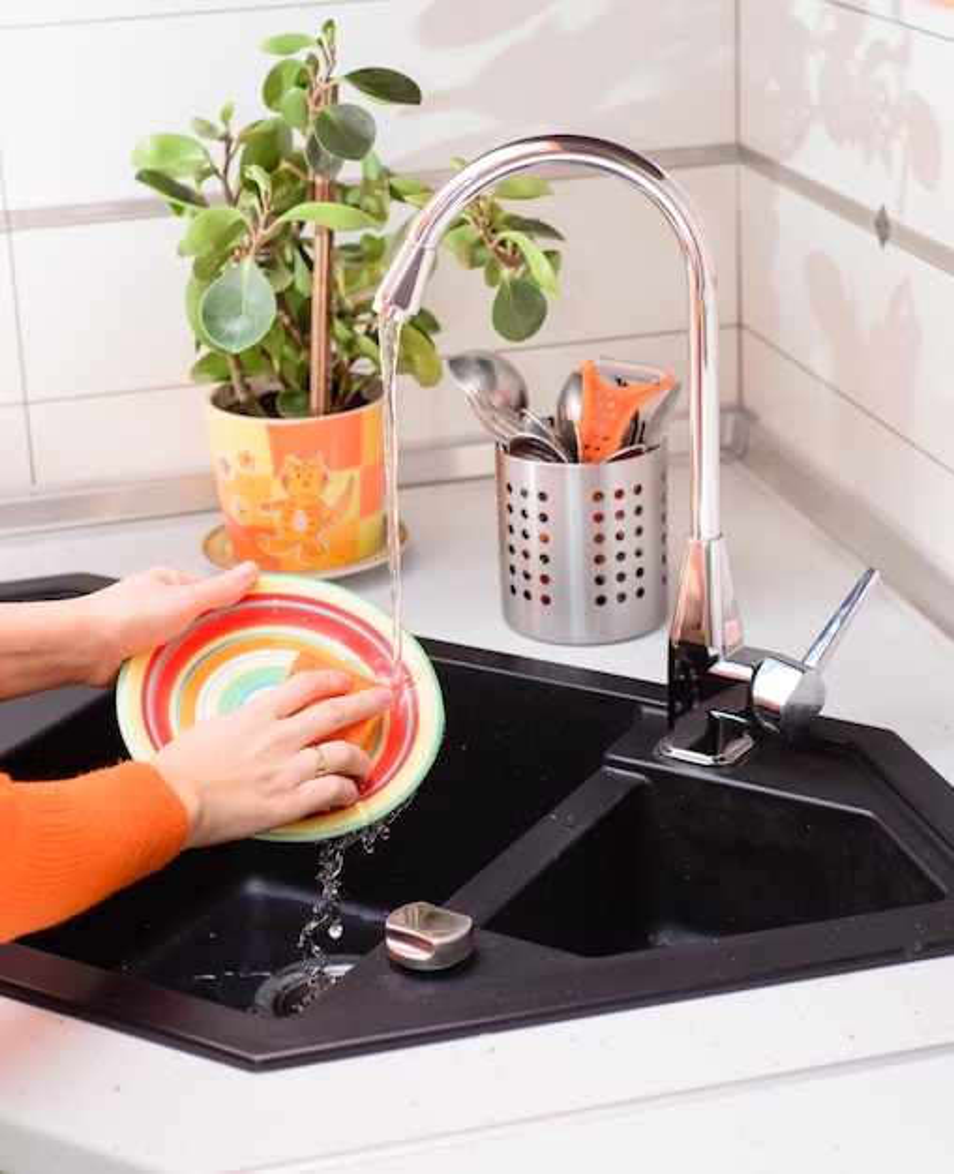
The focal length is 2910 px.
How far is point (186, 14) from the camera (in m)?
2.231
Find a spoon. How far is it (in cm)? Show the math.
Location: (491, 391)
Endpoints: (467, 351), (516, 432)
Apparent size = sqrt((516 - 467)^2 + (432 - 351)^2) = 95 px
Physical size ≈ 6.8 cm
Depth = focal length * physical size / apparent size = 2910 * 6.8 / 95 = 208.3 cm
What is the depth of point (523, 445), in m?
2.062
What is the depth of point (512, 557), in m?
2.088
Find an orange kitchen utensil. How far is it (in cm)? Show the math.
Location: (611, 404)
Endpoints: (580, 458), (636, 366)
Apparent size = sqrt((636 - 580)^2 + (458 - 366)^2) = 108 px
Physical size ≈ 7.6 cm
Depth = focal length * physical size / apparent size = 2910 * 7.6 / 108 = 204.8 cm
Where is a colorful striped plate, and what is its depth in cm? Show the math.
Location: (267, 661)
Endpoints: (128, 661), (443, 721)
Apparent size = sqrt((443 - 128)^2 + (721 - 661)^2) = 321 px
Physical size ≈ 21.6 cm
Depth = focal length * physical size / apparent size = 2910 * 21.6 / 321 = 195.8 cm
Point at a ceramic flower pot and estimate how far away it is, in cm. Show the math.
Location: (300, 484)
Endpoints: (212, 449), (383, 520)
Apparent size = sqrt((383 - 212)^2 + (520 - 449)^2) = 185 px
Physical size ≈ 13.7 cm
Depth = focal length * physical size / apparent size = 2910 * 13.7 / 185 = 215.5 cm
